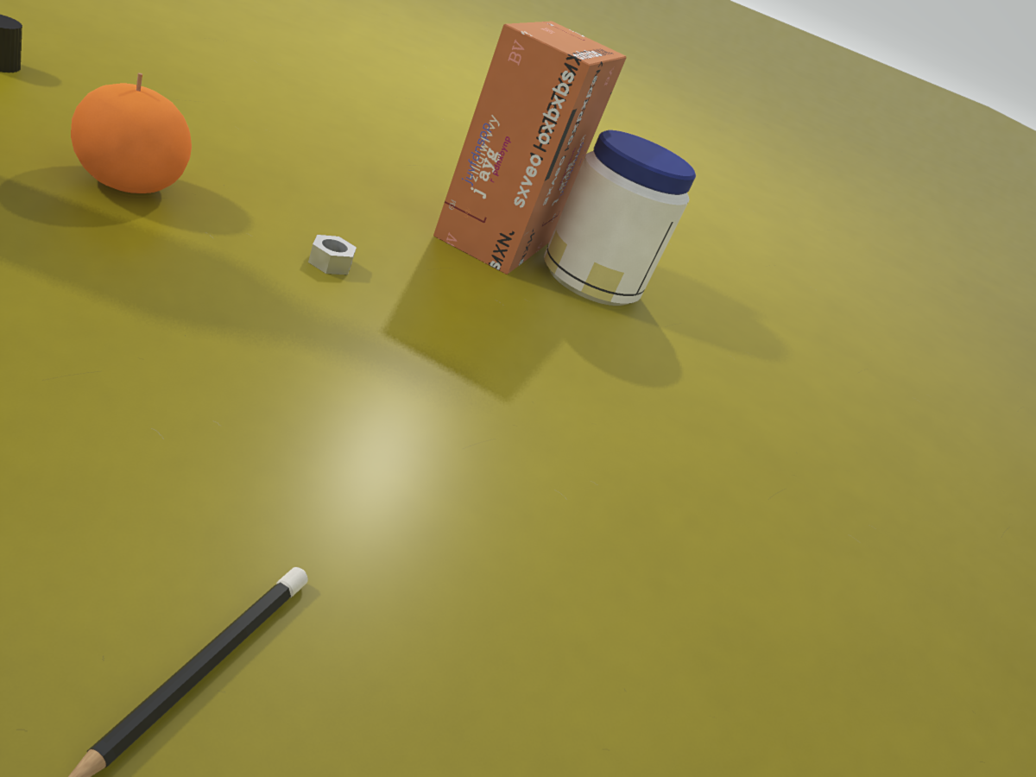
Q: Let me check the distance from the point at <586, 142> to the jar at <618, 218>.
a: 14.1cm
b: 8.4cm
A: b
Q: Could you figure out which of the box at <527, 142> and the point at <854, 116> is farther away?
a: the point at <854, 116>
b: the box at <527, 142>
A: a
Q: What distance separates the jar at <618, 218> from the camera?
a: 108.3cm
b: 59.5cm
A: b
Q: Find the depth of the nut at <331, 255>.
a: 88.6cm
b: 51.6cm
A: b
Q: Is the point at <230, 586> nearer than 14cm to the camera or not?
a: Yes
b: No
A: b
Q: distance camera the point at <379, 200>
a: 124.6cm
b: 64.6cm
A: b
